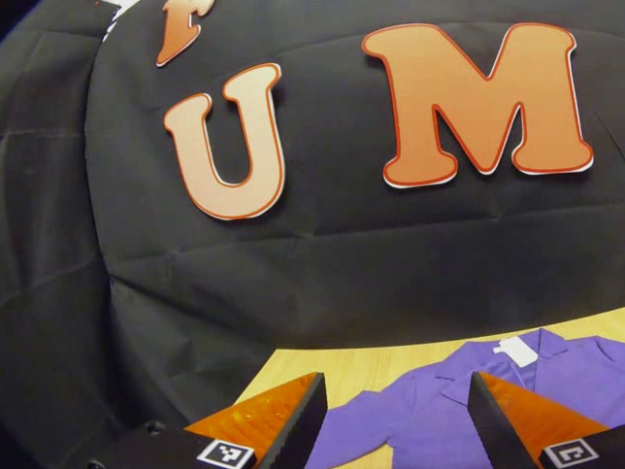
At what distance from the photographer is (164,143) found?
0.632m

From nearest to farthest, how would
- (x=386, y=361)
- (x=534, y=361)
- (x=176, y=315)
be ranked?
(x=534, y=361)
(x=386, y=361)
(x=176, y=315)

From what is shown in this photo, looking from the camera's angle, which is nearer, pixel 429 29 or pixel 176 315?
pixel 429 29

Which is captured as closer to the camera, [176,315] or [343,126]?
[343,126]

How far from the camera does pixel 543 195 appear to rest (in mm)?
428

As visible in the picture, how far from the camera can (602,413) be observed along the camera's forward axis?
0.230m

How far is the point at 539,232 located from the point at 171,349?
3.197 feet

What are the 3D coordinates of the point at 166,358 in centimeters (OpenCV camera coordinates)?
(-45.4, 39.1, 77.4)

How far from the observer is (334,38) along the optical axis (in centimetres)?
44.5

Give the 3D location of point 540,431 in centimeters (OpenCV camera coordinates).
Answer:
(7.2, 8.0, 6.4)

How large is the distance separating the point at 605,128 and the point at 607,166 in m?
0.082

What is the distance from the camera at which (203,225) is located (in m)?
0.676

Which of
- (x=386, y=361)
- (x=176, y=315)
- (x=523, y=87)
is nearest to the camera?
(x=523, y=87)

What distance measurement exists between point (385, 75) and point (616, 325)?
2.481 feet

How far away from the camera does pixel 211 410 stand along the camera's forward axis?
30.75 inches

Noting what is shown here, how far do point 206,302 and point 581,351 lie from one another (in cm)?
87.6

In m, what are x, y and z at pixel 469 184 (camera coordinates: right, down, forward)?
(0.261, -0.099, 0.470)

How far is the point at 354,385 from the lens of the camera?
1.814 feet

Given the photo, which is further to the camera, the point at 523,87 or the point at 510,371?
the point at 510,371

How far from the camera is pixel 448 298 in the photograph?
0.579m

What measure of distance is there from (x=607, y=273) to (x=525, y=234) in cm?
24.3

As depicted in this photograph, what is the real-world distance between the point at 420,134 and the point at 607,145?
353 mm

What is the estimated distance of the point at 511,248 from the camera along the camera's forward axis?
1.613 feet
